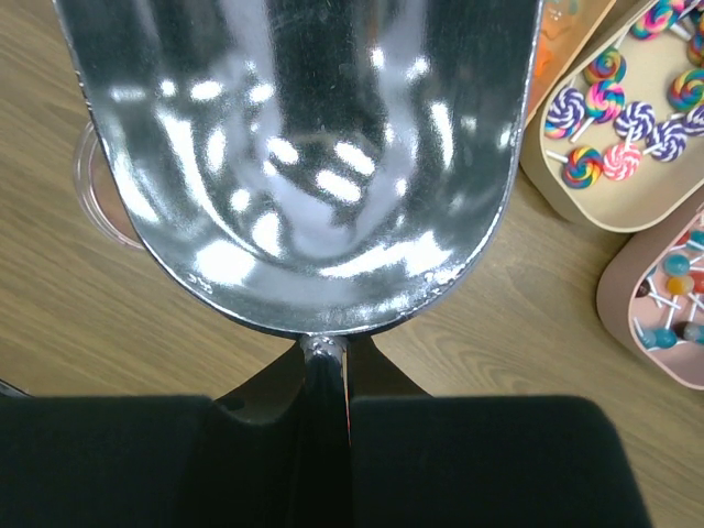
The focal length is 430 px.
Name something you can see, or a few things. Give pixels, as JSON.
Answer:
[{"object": "metal scoop", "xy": [297, 165]}]

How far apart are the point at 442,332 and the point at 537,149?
13.4 centimetres

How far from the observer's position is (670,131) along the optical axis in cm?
27.8

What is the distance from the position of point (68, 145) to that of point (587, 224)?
33.1 cm

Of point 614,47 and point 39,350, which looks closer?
point 614,47

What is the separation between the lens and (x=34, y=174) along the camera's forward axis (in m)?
0.274

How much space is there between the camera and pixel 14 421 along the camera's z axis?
34 millimetres

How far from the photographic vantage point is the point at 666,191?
267mm

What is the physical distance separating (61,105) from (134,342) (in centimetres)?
15.9

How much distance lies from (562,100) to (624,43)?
0.189 feet

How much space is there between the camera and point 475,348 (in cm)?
30.6

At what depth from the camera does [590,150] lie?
0.905 feet

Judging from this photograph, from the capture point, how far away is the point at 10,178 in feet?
0.898

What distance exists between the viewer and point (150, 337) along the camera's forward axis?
29.4 cm

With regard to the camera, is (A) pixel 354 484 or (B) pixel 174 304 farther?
(B) pixel 174 304

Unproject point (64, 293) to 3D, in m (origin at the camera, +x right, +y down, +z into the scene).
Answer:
(-0.195, 0.018, 0.287)

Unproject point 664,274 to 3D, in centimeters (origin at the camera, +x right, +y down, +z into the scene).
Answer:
(21.5, 0.6, 29.6)

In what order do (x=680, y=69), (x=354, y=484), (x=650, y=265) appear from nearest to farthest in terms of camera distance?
1. (x=354, y=484)
2. (x=650, y=265)
3. (x=680, y=69)
